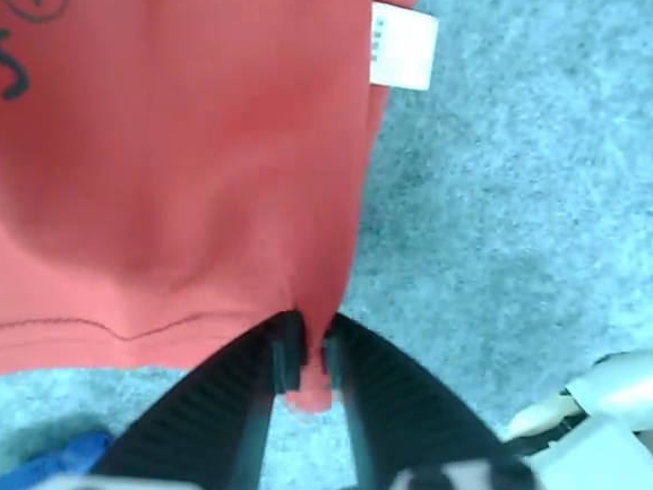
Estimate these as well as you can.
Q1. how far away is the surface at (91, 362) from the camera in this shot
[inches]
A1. 5.4 in

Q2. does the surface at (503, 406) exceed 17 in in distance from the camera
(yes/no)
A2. no

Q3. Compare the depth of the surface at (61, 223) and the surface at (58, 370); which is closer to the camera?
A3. the surface at (61, 223)

